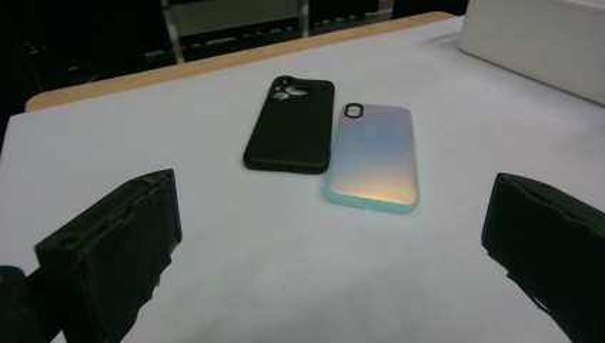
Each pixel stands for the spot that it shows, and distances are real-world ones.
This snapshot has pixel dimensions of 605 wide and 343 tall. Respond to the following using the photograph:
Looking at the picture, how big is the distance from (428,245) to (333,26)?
2.524 m

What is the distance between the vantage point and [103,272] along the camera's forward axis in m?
0.059

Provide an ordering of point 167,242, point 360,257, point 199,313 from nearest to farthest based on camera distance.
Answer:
point 167,242, point 199,313, point 360,257

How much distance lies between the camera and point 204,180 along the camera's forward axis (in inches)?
10.48

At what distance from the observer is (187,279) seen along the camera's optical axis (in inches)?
7.82

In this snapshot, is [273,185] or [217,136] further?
[217,136]

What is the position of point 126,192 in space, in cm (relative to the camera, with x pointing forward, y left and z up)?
(7.4, 4.2, -0.5)

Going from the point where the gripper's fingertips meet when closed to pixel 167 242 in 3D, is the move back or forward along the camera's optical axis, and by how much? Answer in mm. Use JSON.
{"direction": "back", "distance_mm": 32}

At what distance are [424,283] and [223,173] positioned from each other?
18.0 cm

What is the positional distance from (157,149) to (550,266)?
304 mm

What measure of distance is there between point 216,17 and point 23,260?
5.542ft

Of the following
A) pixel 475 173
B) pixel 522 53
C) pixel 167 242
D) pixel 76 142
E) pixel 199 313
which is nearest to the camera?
pixel 167 242

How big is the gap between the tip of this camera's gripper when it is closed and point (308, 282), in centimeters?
10.6

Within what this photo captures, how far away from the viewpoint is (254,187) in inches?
10.26

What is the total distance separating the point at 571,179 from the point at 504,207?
263 millimetres

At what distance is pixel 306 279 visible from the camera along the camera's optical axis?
0.200 m

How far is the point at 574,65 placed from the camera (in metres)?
0.361

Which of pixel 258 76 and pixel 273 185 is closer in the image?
pixel 273 185

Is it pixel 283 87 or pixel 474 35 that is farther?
pixel 474 35

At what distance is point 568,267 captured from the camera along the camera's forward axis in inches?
2.58

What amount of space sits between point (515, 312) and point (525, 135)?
208 millimetres

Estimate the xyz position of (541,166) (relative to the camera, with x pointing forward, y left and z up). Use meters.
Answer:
(0.282, -0.219, 0.005)

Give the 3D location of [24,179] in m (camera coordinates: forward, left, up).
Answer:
(0.267, 0.241, -0.006)

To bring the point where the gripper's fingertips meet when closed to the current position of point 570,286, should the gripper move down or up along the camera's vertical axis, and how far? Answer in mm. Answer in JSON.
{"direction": "down", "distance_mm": 17}

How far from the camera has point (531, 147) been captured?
30.2 cm

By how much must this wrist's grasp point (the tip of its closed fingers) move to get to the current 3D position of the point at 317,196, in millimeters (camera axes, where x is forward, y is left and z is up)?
(140, -3, -13)

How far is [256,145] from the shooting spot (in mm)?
286
